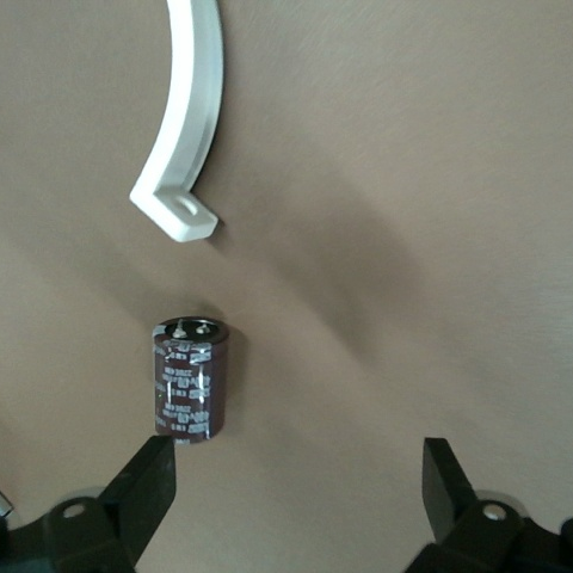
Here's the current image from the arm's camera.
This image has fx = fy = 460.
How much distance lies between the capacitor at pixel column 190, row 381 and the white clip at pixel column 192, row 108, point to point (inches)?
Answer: 4.1in
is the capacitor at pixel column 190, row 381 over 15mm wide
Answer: yep
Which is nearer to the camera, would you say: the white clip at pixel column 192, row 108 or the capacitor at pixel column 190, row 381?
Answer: the white clip
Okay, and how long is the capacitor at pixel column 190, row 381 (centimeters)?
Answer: 5.3cm
